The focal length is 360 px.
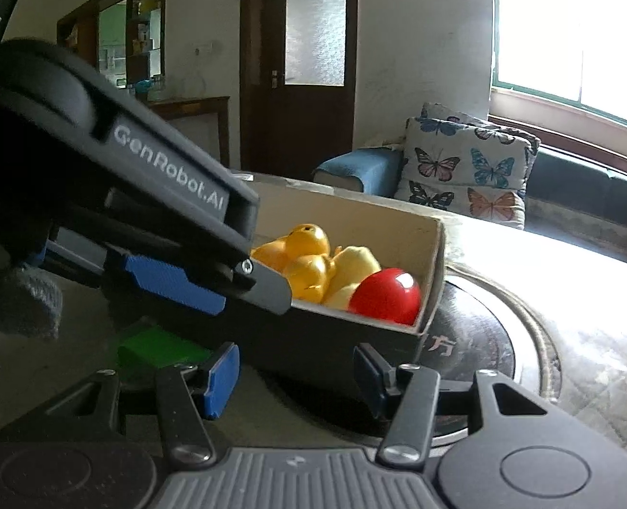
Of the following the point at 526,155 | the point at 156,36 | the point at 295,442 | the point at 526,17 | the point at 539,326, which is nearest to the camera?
the point at 295,442

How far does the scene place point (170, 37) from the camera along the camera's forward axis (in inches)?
93.11

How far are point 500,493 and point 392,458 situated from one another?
0.069 ft

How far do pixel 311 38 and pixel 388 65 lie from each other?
2.569 feet

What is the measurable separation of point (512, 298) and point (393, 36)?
1.918m

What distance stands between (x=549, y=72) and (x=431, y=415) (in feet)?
9.276

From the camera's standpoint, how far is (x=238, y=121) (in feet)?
7.976

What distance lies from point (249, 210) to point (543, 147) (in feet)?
6.396

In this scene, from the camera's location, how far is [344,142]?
220.8cm

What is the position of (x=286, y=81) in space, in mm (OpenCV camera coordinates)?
(-191, -1315, 2447)

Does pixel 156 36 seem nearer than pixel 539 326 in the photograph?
No

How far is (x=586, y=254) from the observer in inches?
18.11

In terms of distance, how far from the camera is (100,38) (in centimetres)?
319.8

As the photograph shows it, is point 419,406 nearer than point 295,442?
Yes

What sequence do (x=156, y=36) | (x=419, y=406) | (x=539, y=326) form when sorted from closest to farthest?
(x=419, y=406) < (x=539, y=326) < (x=156, y=36)

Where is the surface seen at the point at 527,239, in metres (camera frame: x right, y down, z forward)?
(0.346, -0.026, 0.494)

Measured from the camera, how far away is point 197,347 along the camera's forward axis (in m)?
0.233

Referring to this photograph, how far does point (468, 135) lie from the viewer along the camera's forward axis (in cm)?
146.2

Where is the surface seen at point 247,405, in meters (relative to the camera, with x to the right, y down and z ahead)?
(-0.044, 0.101, 0.217)

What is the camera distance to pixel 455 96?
1.721 meters

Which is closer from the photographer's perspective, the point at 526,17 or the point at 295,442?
the point at 295,442

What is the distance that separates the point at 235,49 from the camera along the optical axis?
219.3 centimetres

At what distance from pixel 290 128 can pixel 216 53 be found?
82.3cm
